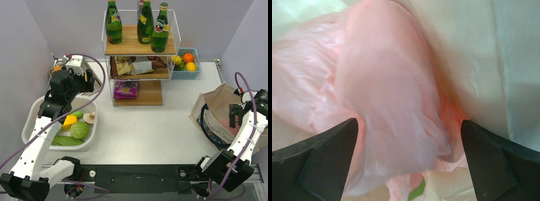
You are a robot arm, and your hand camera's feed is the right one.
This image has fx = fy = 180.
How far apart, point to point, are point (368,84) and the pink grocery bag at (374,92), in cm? From point (368,84) to the pink grocery bag at (374,92) it is 0.9 centimetres.
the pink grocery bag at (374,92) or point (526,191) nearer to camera From the camera's viewpoint, the closer of the pink grocery bag at (374,92) and point (526,191) is point (526,191).
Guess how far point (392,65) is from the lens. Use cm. In camera coordinates, point (392,65) has a depth of 13.7 centimetres.
